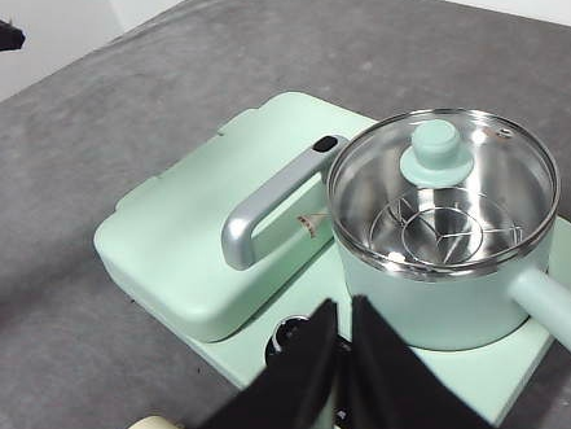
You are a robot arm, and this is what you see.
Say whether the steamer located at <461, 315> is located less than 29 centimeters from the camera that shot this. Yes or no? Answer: No
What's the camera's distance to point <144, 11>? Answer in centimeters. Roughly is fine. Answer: Around 150 centimeters
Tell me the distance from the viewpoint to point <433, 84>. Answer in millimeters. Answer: Around 711 millimeters
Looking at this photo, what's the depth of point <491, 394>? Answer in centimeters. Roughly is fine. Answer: Around 37 centimeters
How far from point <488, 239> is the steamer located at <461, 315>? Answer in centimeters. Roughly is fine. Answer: Around 5 centimeters
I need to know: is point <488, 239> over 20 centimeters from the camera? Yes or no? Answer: Yes
